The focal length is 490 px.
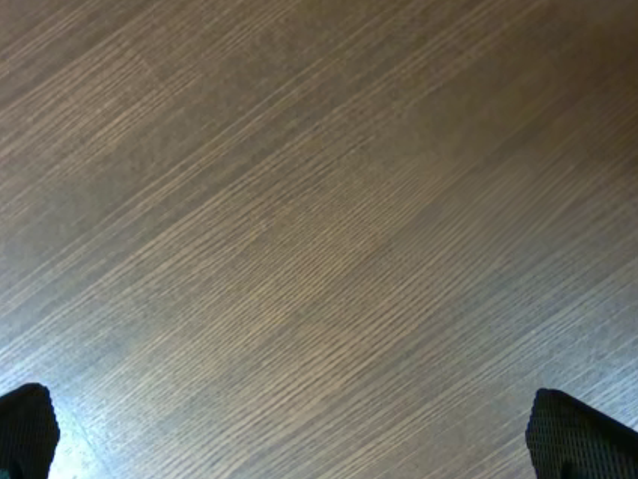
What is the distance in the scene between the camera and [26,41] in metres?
0.289

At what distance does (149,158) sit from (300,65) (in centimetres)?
10.6

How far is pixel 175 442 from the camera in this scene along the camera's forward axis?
0.940 feet

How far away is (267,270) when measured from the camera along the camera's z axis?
11.35 inches

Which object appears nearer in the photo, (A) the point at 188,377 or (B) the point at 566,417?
(B) the point at 566,417

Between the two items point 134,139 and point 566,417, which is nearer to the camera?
point 566,417

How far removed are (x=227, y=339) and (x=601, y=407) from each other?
21.8cm

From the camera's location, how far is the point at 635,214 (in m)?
0.290

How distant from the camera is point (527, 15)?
0.292 m

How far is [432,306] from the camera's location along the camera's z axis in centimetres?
28.8

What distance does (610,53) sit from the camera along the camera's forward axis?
0.956 feet

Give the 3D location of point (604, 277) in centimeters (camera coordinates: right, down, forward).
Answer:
(16.4, 2.2, 28.9)

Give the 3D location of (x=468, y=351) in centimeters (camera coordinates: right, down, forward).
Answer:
(8.6, 6.5, 28.8)

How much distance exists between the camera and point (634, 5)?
0.959ft

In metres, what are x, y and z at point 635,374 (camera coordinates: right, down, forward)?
(0.181, 0.077, 0.288)

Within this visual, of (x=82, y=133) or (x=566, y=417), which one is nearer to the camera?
(x=566, y=417)

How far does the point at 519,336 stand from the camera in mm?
288

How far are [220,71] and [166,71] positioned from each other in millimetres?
33

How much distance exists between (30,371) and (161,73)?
198mm

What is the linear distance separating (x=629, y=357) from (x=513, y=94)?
16.6 cm

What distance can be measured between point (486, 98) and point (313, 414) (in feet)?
0.694
